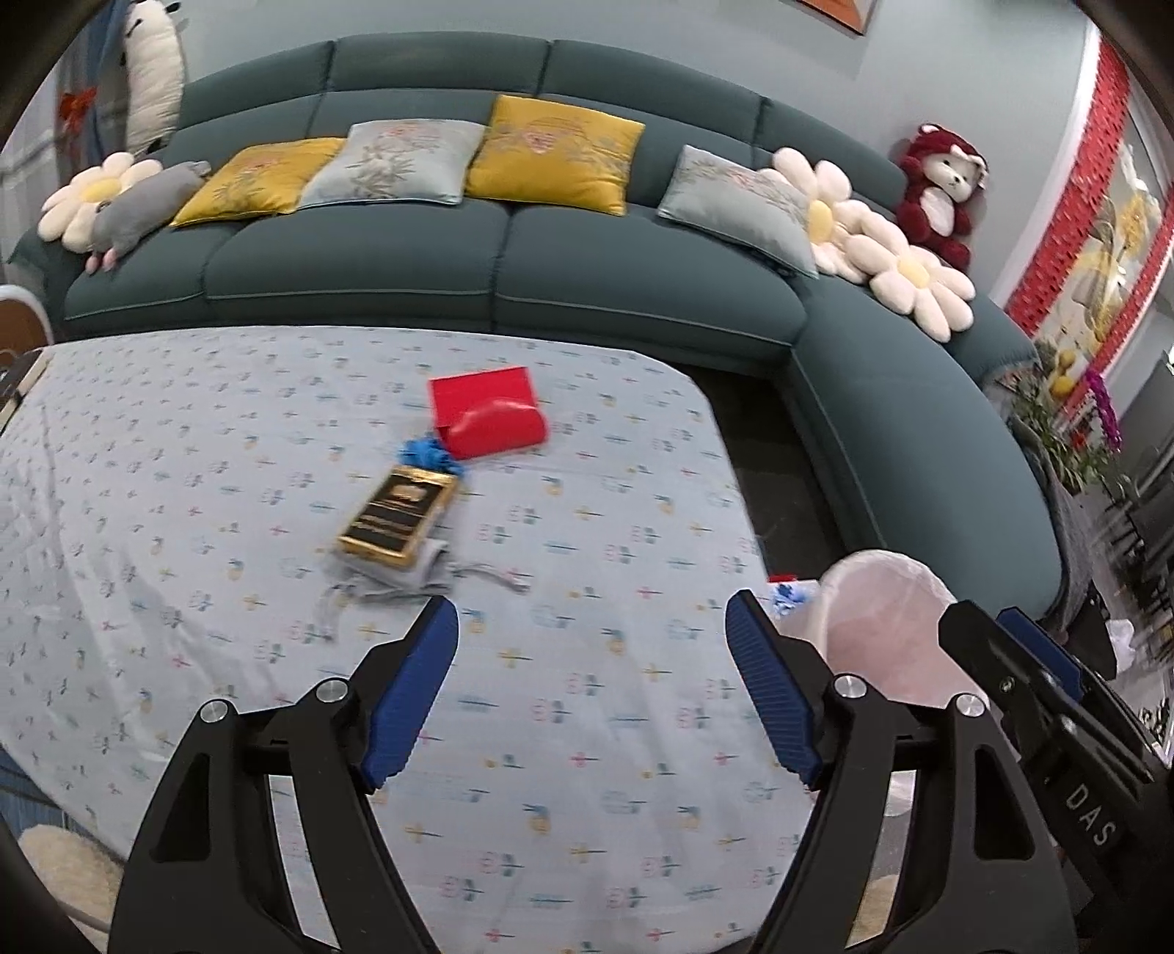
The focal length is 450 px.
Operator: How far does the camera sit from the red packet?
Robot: 36.3cm.
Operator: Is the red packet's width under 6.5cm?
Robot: No.
